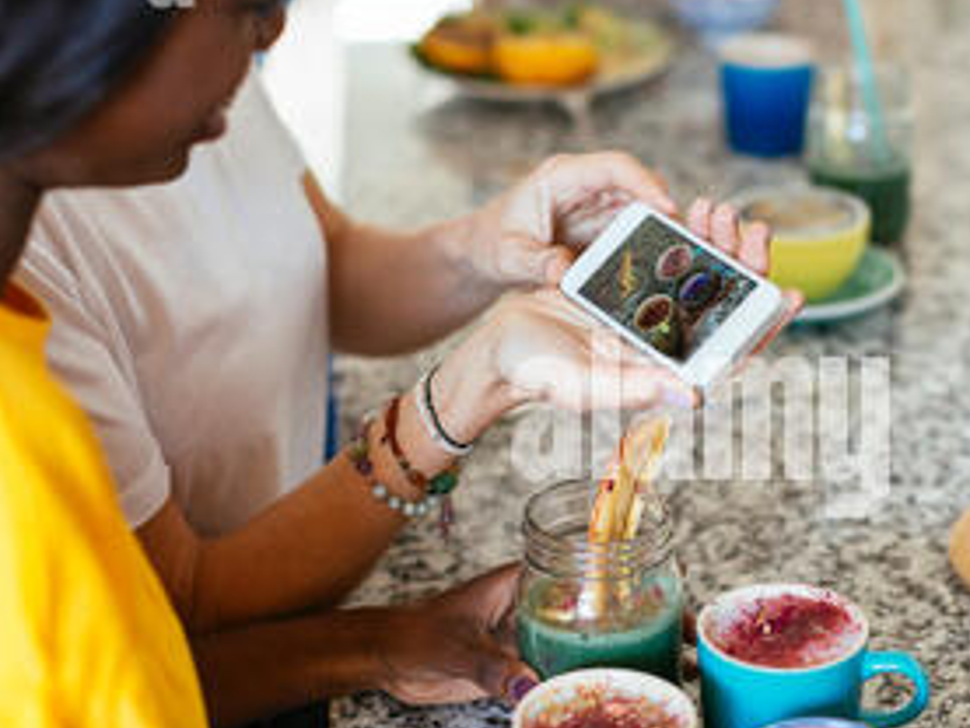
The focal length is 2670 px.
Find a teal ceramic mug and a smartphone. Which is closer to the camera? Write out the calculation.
Teal ceramic mug: pixel (793, 663), depth ~ 131.7 cm
Smartphone: pixel (674, 295), depth ~ 148.6 cm
Depths: 131.7 < 148.6
Closer to the camera: teal ceramic mug
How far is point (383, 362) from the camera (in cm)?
188.1
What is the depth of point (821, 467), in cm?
168.5
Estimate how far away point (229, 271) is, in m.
1.640
